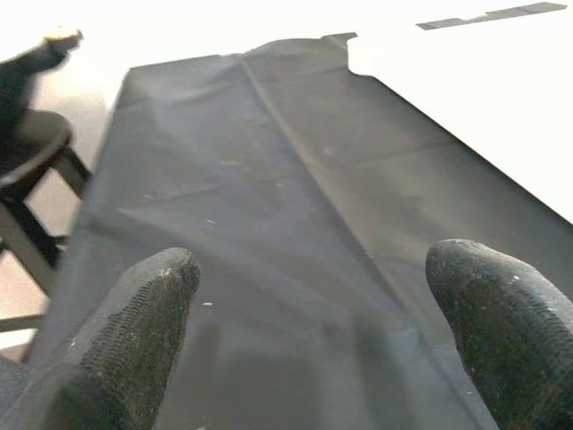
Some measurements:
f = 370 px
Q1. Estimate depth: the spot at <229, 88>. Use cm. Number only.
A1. 46.2

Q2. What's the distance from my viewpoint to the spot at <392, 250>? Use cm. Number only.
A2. 23.5

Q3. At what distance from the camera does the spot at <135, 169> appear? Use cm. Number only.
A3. 32.2

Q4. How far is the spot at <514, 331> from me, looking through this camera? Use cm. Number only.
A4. 6.8

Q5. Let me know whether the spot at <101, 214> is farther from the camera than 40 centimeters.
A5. Nope.

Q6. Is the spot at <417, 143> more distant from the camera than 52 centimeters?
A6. Nope.

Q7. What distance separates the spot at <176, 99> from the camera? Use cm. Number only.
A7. 44.4

